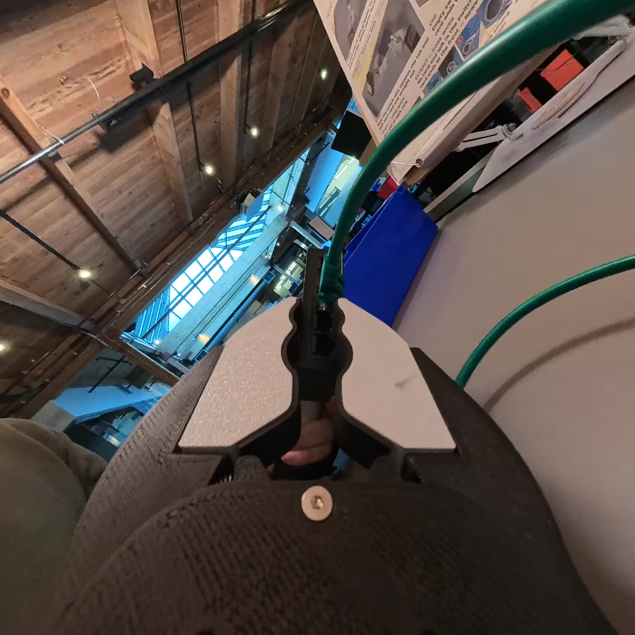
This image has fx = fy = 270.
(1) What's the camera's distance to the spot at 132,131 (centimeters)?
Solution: Somewhere near 310.2cm.
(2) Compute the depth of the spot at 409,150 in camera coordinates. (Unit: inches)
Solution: The depth is 16.3in.
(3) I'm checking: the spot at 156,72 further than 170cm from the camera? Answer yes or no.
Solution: yes
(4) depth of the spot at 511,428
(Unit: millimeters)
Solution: 139mm.
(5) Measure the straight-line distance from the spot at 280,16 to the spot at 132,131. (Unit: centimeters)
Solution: Close to 227.6cm.
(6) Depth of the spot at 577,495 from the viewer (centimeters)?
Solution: It's about 10.2cm away.
